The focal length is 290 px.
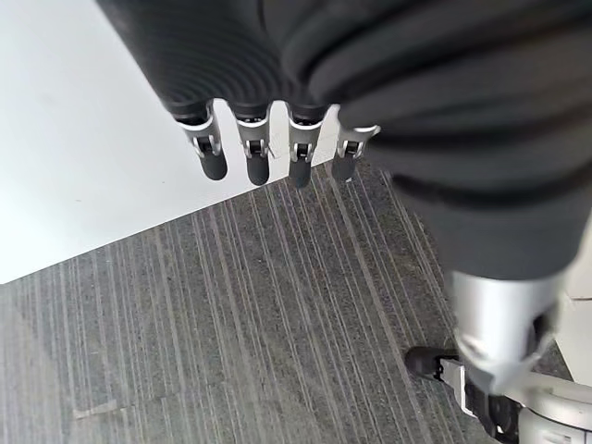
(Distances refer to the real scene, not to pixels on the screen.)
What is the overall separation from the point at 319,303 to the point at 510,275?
0.528 meters

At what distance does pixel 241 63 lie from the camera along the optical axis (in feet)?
0.216

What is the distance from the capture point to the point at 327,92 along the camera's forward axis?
0.216 feet

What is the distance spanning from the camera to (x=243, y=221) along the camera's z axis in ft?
2.266

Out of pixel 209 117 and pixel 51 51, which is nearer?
pixel 209 117

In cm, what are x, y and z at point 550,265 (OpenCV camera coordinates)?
(8.0, 0.8, 9.3)

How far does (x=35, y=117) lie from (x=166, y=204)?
33.3 centimetres

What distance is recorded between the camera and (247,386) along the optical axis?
2.006 ft

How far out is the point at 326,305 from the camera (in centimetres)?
61.0

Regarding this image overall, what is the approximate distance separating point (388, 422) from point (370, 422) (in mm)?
33

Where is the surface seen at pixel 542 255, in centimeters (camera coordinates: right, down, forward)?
(7.2, 0.5, 8.6)

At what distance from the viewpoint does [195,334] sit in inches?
25.90

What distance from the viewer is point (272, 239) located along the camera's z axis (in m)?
0.666

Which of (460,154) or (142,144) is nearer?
(460,154)

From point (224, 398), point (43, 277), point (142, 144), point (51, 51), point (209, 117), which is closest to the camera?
point (209, 117)

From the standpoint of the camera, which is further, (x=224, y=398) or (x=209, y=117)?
(x=224, y=398)

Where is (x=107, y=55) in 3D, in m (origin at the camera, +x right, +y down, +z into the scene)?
(-0.229, -0.217, 0.339)

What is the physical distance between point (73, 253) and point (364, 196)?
847mm

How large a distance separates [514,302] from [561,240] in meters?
0.045

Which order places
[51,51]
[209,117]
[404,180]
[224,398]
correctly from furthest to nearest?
[224,398]
[51,51]
[209,117]
[404,180]

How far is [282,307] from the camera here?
63.0 centimetres

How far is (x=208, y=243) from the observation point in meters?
0.696

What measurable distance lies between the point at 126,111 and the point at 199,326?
455mm
